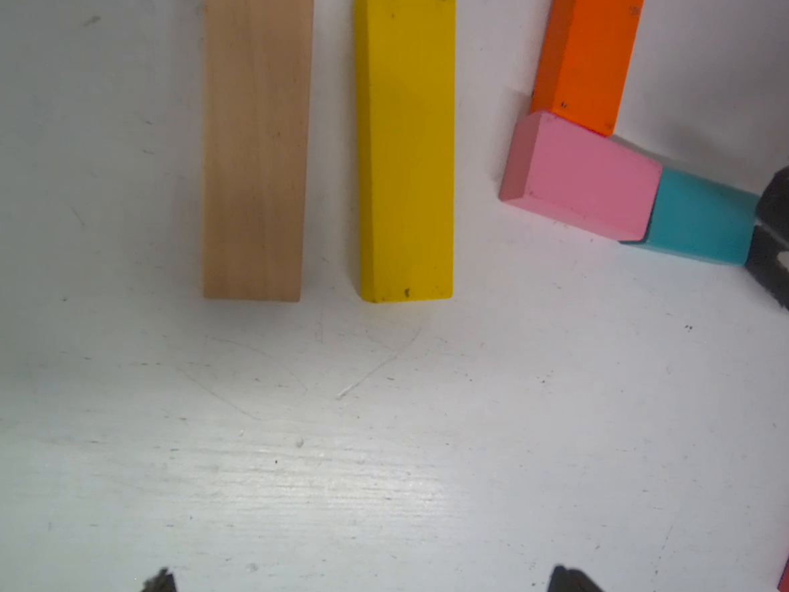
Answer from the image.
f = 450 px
Q: Give me a length estimate for the pink block at (578, 179).
[A] 25.7 centimetres [B] 5.8 centimetres [C] 15.6 centimetres [D] 9.5 centimetres
A: [B]
